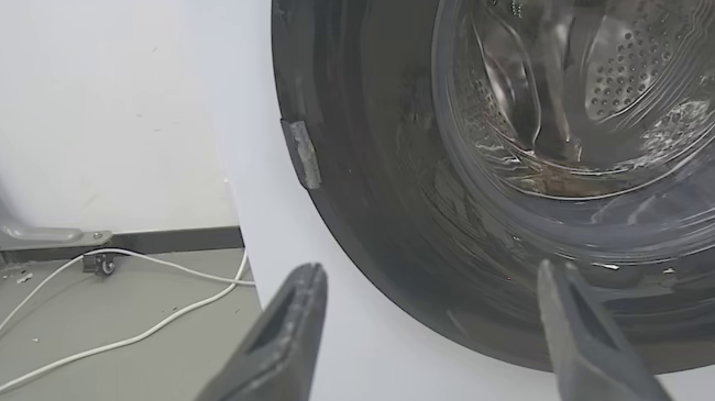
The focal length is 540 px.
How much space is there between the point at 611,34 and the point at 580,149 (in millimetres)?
92

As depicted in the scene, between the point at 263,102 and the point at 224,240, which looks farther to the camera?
the point at 224,240

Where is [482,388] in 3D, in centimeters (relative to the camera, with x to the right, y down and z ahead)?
(12.0, 18.5, 50.4)

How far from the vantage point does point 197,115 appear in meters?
1.06

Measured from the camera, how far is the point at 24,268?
1250 mm

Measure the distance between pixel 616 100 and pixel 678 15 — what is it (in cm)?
7.3

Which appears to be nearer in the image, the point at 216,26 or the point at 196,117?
the point at 216,26

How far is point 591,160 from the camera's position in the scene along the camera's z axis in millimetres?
429

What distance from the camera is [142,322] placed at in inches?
40.37

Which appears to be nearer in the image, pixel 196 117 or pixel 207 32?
pixel 207 32

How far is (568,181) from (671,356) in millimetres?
170

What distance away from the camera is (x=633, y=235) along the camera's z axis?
41.2 centimetres

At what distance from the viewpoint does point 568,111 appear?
41.4 cm

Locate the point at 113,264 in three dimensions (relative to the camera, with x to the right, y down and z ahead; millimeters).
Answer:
(-505, 137, 1207)

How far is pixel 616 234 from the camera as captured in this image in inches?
16.35

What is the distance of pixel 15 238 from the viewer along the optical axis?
1.18 metres

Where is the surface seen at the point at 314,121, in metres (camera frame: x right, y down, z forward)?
(-0.027, -0.050, 0.362)

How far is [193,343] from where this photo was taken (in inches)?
37.28

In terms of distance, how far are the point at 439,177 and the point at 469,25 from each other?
0.10 meters

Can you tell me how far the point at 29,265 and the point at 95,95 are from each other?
45.4cm

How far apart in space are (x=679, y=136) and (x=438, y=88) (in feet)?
0.71
